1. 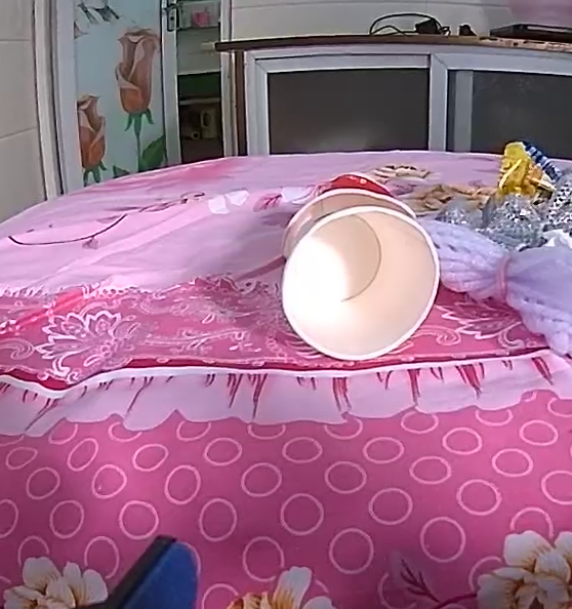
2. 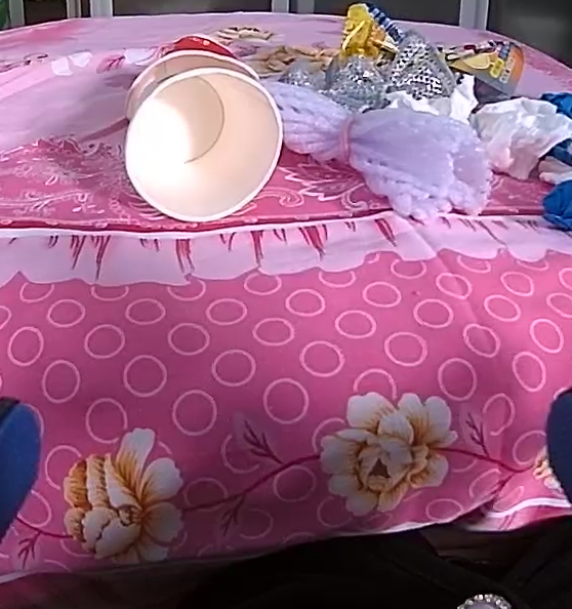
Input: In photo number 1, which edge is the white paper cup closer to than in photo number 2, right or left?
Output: Right
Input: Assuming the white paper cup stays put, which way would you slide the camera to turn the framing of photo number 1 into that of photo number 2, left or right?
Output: Right
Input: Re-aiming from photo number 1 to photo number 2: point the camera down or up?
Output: Down
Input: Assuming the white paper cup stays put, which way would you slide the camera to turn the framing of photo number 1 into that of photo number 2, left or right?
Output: Right
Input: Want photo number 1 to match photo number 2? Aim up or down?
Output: Down
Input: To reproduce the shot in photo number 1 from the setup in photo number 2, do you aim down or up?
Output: Up
